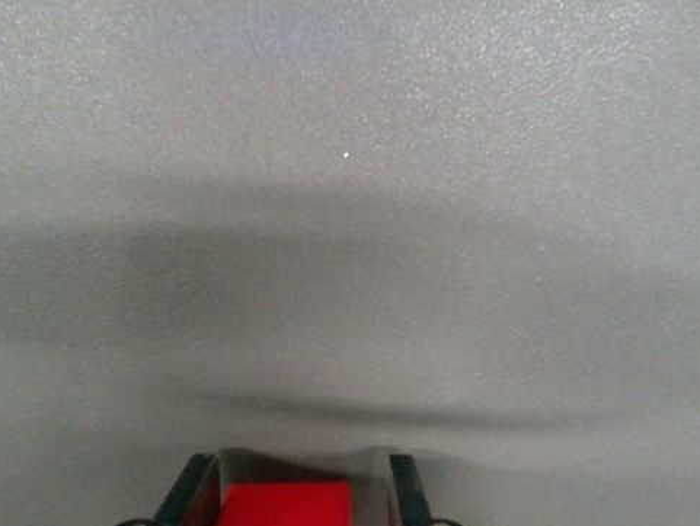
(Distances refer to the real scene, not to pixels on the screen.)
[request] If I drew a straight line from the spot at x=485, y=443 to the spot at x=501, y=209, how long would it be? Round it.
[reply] 6cm
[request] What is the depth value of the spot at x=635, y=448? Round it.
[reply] 16cm
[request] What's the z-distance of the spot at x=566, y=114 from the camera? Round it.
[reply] 14cm
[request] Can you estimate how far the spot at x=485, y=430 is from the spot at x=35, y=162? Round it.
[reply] 14cm
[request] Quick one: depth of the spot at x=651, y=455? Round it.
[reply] 16cm
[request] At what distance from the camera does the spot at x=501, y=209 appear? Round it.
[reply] 14cm
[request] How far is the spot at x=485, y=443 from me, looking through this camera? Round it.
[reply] 15cm
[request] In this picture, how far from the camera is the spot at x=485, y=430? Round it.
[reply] 15cm
